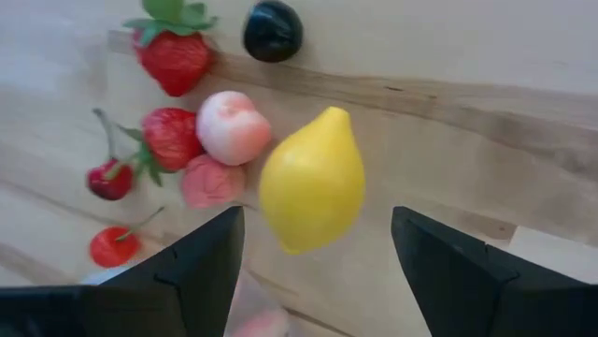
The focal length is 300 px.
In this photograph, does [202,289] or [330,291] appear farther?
[330,291]

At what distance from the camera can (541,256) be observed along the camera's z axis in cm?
12.9

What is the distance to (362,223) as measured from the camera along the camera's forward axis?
14.9 centimetres

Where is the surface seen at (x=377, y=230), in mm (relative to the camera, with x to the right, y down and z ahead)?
(38, 30, 148)

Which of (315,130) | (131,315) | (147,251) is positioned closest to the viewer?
(131,315)

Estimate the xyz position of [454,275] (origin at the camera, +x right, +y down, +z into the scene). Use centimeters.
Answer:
(3.8, 2.6, 7.3)

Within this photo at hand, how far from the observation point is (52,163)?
20.3cm

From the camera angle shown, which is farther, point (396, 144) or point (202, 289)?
point (396, 144)

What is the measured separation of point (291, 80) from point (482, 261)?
108mm

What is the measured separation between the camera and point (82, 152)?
193mm

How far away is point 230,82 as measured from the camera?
15.2 centimetres

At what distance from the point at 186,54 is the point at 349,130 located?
0.08 m

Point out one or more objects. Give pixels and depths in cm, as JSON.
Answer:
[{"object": "lemon", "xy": [310, 181], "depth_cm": 11.2}]

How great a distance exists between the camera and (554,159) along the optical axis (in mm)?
120

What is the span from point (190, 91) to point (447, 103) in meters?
0.12

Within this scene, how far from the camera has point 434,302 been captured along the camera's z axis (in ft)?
0.27

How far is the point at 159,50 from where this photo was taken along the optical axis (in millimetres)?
131

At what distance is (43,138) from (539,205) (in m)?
0.28
